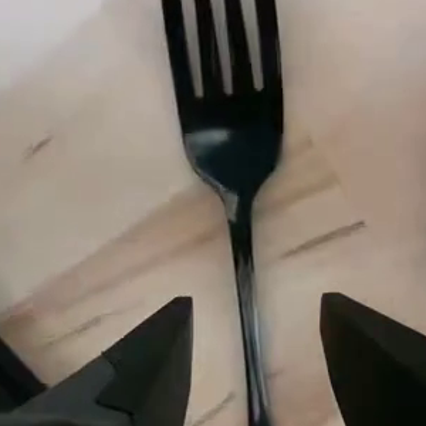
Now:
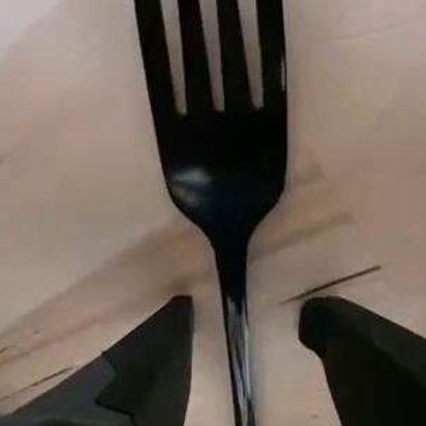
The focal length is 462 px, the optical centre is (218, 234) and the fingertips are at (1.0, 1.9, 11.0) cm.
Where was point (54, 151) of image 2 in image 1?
[94, 131]
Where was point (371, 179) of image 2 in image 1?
[352, 147]
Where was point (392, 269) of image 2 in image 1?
[374, 222]
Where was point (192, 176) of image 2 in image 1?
[209, 146]
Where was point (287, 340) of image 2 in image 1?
[290, 285]
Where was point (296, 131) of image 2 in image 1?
[290, 108]
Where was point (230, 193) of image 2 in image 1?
[236, 163]
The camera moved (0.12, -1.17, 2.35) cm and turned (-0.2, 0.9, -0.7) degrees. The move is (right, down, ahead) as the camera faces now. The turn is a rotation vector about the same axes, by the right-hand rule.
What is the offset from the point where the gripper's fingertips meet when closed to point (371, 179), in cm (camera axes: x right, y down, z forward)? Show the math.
Match in image 1: (352, 147)
Lens distortion: small
Corrected for the turn = (352, 147) rotated by (0.2, -0.9, 0.7) degrees = (345, 147)
Shift in y = 147 - 179 = -32 px
Pixels from centre = 147 - 234 = -87 px
Depth = (focal length · move down - pixels from centre · move ahead) / shift = (462 · (-1.17) - (-87) · 2.35) / (-32) = (-540.54 - (-204.45)) / (-32) = -336.09 / (-32) = 10.5 cm
Right of the camera = (x - centre x) · depth / focal length = (371 - 218) · 10.5 / 462 = 3.5 cm
Down from the camera = (y - centre y) · depth / focal length = (179 - 234) · 10.5 / 462 = -1.2 cm
Offset = (right, down, depth) - fingertips = (3.5, -1.2, 10.5) - (1.0, 1.9, 11.0) = (2.5, -3.1, -0.5) cm
Between the fingers? no
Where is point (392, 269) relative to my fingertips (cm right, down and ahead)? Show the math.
Match in image 1: (374, 222)
Lens distortion: small
Corrected for the turn = (374, 222) rotated by (0.2, -0.9, 0.7) degrees = (366, 222)
Shift in y = 222 - 269 = -47 px
Pixels from centre = 222 - 234 = -12 px
Depth = (focal length · move down - pixels from centre · move ahead) / shift = (462 · (-1.17) - (-12) · 2.35) / (-47) = (-540.54 - (-28.2)) / (-47) = -512.34 / (-47) = 10.9 cm
Right of the camera = (x - centre x) · depth / focal length = (392 - 218) · 10.9 / 462 = 4.1 cm
Down from the camera = (y - centre y) · depth / focal length = (269 - 234) · 10.9 / 462 = 0.8 cm
Offset = (right, down, depth) - fingertips = (4.1, 0.8, 10.9) - (1.0, 1.9, 11.0) = (3.1, -1.1, -0.1) cm
Between the fingers? maybe
